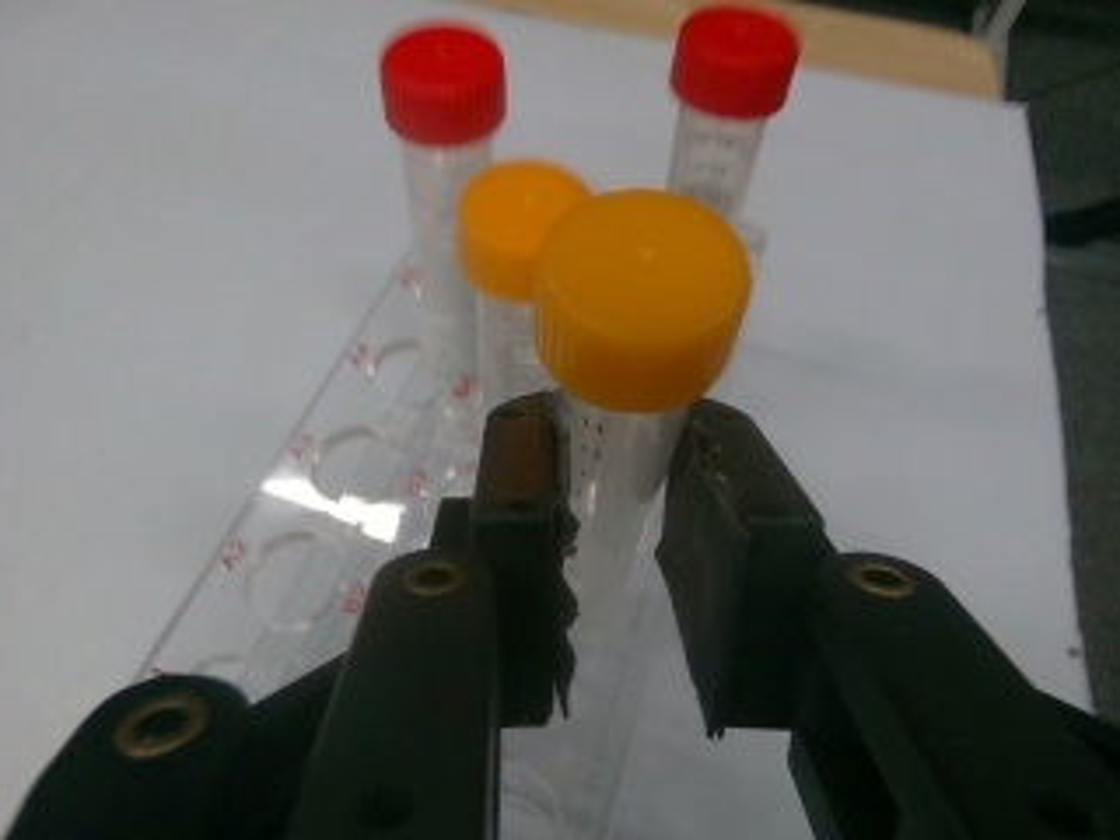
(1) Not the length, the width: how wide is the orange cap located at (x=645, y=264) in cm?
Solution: About 1.6 cm
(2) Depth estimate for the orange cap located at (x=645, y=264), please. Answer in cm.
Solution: About 5.8 cm
